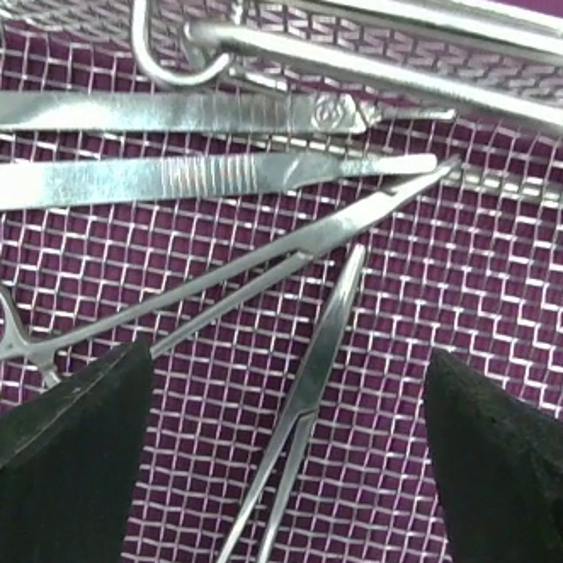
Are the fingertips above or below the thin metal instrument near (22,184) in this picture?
below
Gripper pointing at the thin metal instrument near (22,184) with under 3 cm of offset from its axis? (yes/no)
no
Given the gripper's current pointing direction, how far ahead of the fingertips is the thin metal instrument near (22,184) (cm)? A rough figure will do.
4 cm
